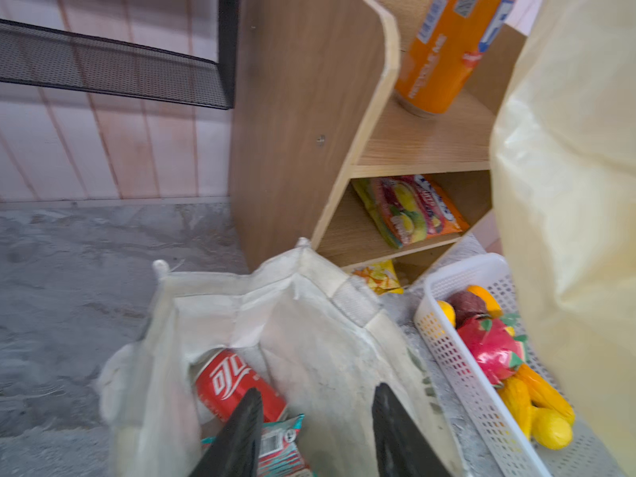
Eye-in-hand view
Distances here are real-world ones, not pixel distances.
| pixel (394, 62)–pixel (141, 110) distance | 0.436 metres |
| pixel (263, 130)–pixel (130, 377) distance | 0.266 metres |
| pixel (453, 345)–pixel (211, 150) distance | 0.540 metres |
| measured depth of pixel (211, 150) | 0.518 metres |
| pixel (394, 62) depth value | 0.150 metres |
